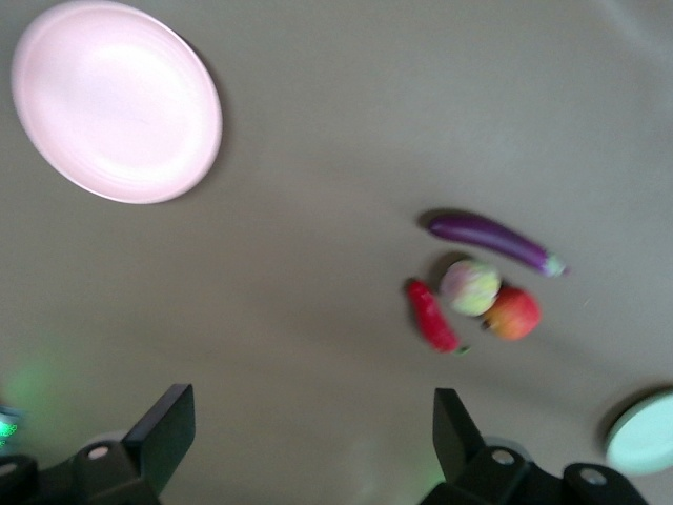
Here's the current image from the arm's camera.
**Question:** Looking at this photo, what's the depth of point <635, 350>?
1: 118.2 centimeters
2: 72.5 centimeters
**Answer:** 2: 72.5 centimeters

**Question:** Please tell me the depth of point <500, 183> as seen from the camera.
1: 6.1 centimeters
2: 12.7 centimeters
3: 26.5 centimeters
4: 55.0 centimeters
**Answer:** 4: 55.0 centimeters

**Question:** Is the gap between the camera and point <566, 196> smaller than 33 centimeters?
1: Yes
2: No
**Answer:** 2: No

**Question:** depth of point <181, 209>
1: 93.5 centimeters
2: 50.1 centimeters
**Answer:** 2: 50.1 centimeters

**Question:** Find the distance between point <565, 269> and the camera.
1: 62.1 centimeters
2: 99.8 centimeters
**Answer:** 1: 62.1 centimeters

